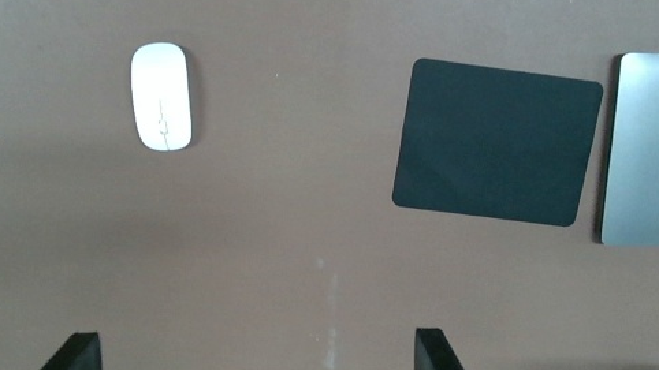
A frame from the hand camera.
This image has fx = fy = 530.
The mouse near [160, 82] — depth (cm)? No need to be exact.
Around 55cm.
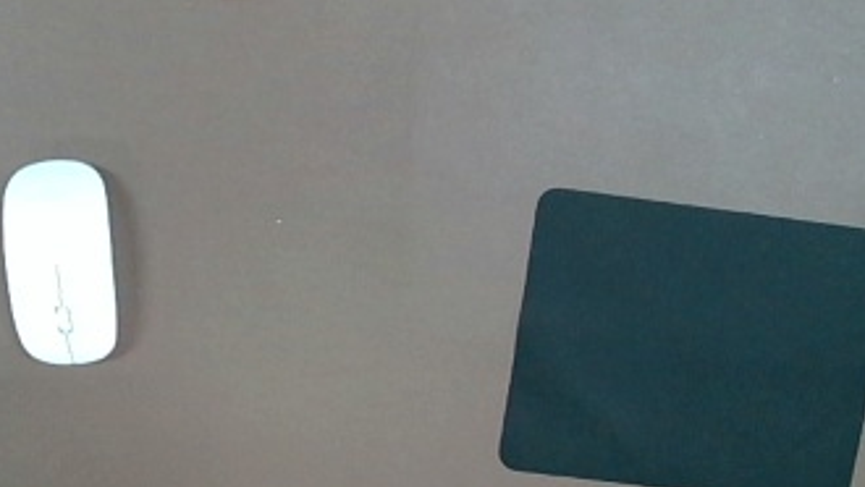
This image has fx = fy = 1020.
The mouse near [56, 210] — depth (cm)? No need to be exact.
Around 55cm.
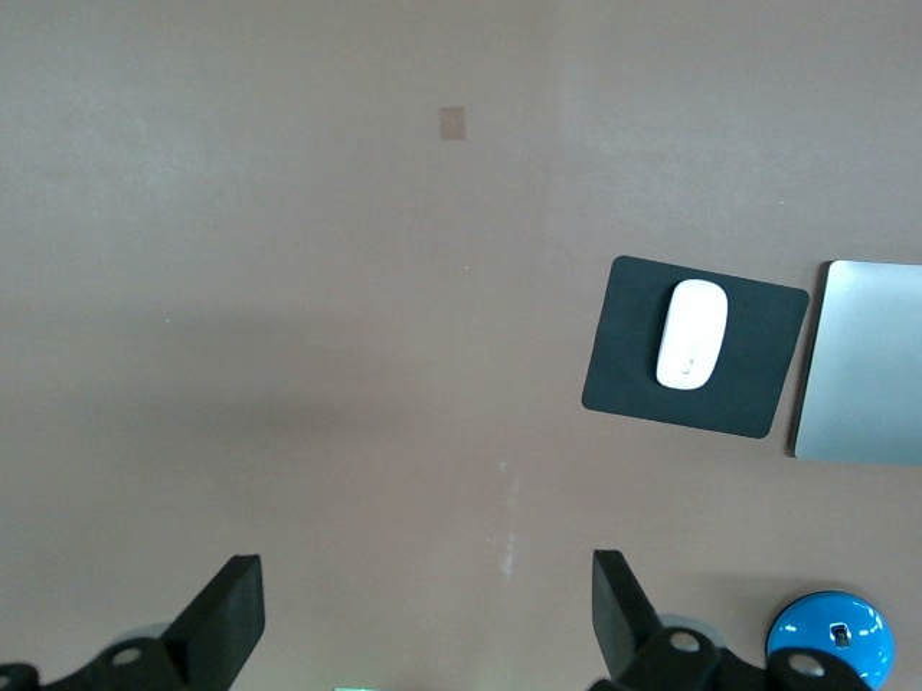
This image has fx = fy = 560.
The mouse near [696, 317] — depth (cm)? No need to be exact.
Around 55cm.
